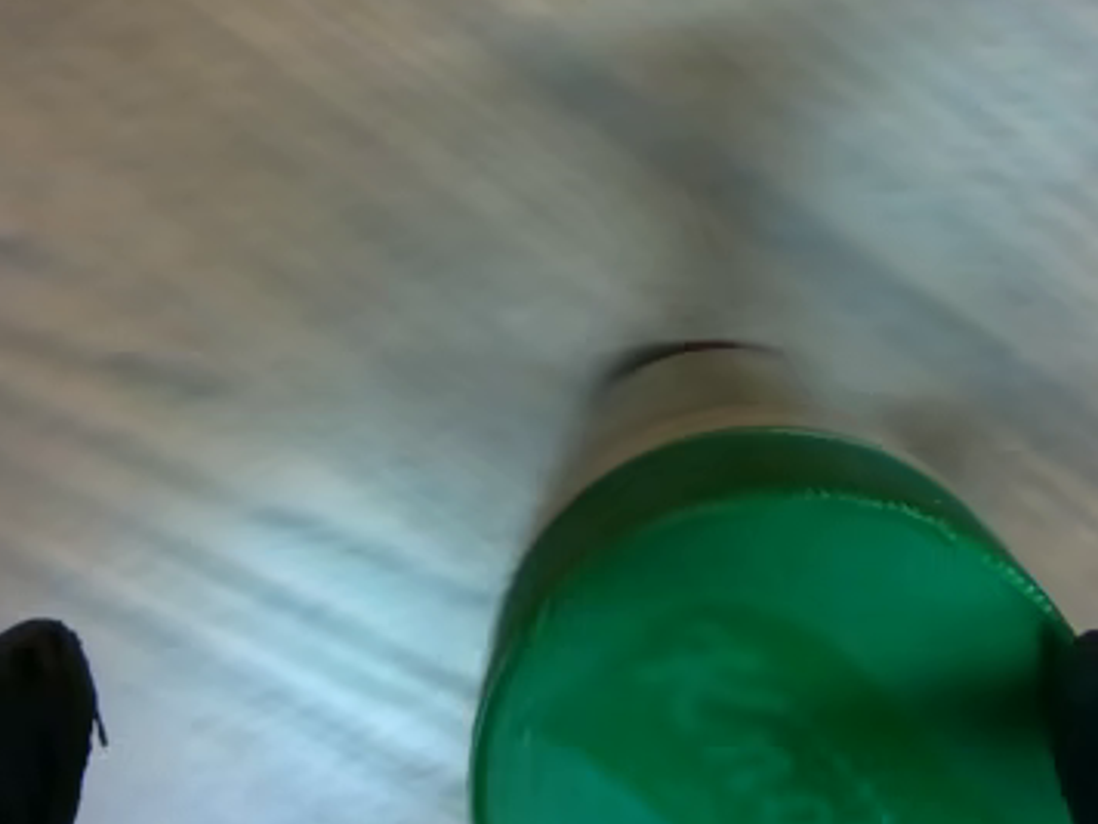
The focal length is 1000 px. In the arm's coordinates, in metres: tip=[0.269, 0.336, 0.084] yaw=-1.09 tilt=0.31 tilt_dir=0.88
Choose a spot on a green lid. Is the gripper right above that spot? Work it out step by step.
Green lid: at (781, 628)
Spot straight below the gripper: (576, 675)
Error right in the image ≈ 0.020 m
Error up in the image ≈ 0.005 m
Image right, in the arm's axes = (cos(yaw), sin(yaw)) = (cos(-1.09), sin(-1.09)) = (0.462, -0.887)
Image up, in the arm's axes = (-sin(yaw), cos(yaw)) = (0.887, 0.462)
Move = error right * image right + error up * image up = 0.020 * (0.462, -0.887) + 0.005 * (0.887, 0.462) = (0.014, -0.015) m
Goal = tip + move = (0.269, 0.336) + (0.014, -0.015) = (0.283, 0.321) m
Length of the move = sqrt(0.014^2 + (-0.015)^2) = 0.021 m
Lined up (within 0.02 m)? 0.021 >= 0.02, so no
